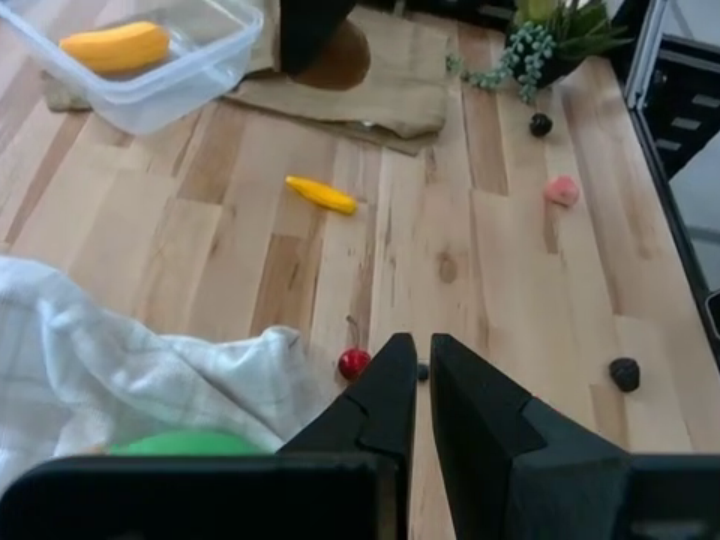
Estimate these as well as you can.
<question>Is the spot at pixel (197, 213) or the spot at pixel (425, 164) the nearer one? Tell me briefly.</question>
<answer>the spot at pixel (197, 213)</answer>
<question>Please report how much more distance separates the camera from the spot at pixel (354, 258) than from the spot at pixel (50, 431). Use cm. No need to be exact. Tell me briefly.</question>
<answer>14 cm behind.</answer>
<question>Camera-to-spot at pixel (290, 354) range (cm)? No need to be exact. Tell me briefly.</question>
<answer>I'd estimate 32 cm.</answer>
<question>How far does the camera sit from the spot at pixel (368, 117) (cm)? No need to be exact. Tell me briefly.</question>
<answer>It's 49 cm away.</answer>
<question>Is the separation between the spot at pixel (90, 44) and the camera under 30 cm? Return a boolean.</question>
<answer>false</answer>
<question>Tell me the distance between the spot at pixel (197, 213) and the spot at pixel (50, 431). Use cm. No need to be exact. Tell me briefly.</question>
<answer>Approximately 19 cm.</answer>
